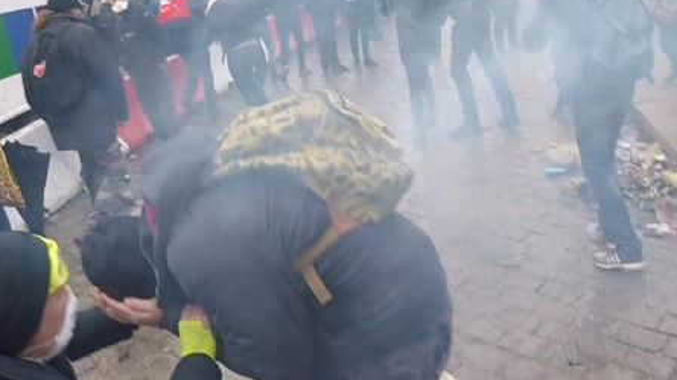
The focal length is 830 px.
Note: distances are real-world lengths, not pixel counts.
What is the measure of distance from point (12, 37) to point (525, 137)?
6.65m

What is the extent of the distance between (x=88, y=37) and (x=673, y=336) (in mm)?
4194

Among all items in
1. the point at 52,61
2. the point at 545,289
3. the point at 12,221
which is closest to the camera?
the point at 545,289

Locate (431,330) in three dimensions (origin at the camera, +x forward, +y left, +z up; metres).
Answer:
(2.32, -0.26, -0.39)

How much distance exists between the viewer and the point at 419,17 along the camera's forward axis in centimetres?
747

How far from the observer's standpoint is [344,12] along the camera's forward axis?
1232 centimetres

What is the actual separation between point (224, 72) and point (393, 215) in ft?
35.0

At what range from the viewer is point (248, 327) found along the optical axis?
199 centimetres

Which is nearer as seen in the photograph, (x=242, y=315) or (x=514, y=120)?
(x=242, y=315)

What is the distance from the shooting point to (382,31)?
15.9m

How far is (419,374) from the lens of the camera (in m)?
2.33

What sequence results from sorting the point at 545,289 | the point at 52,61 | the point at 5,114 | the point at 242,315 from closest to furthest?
the point at 242,315 < the point at 545,289 < the point at 52,61 < the point at 5,114

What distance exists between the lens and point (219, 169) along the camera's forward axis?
6.83ft

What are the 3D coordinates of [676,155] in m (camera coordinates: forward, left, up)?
(6.38, -2.63, 0.27)

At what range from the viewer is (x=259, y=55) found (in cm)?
871

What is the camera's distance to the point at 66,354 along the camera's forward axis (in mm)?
2261

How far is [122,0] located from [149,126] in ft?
5.18

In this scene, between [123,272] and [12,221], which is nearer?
[123,272]

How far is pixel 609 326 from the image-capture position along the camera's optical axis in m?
4.25

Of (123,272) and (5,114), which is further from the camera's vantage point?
(5,114)

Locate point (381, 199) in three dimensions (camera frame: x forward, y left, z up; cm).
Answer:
(211, -11, -2)

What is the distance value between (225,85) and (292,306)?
423 inches

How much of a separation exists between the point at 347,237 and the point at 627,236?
10.3ft
